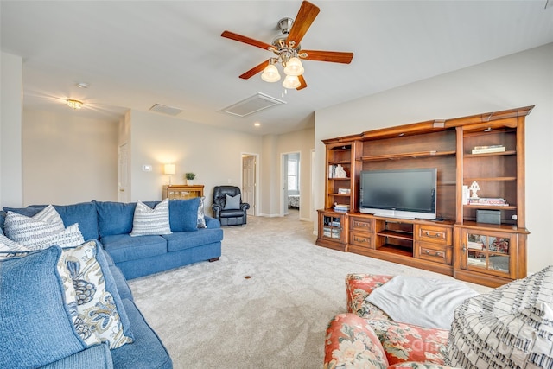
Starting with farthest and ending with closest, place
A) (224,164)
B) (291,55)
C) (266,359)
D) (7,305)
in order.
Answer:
1. (224,164)
2. (291,55)
3. (266,359)
4. (7,305)

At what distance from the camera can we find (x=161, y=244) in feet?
8.69

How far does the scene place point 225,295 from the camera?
7.29 ft

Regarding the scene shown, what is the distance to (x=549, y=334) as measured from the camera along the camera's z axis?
46 cm

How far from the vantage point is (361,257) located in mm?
3365

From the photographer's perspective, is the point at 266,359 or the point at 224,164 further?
the point at 224,164

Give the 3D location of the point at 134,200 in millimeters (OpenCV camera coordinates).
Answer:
(-3192, 369, 5074)

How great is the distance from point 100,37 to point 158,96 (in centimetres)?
169

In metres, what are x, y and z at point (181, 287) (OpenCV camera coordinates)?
(-1.00, 1.08, 2.38)

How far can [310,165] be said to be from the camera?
6.49 meters

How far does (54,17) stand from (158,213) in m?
2.19

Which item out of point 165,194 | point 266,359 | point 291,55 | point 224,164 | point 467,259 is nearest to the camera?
point 266,359

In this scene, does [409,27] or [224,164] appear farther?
[224,164]

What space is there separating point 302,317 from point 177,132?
5.27m

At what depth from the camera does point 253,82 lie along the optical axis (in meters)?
3.49

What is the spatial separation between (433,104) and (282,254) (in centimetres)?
314

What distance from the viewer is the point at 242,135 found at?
704 centimetres

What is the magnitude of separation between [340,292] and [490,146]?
8.36 feet

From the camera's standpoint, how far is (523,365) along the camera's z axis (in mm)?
471

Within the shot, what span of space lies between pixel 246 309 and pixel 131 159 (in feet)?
14.8

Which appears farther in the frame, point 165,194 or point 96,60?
point 165,194

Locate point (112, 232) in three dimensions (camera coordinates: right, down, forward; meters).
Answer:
(-1.99, 0.58, 2.74)

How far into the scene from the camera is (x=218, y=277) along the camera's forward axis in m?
2.62
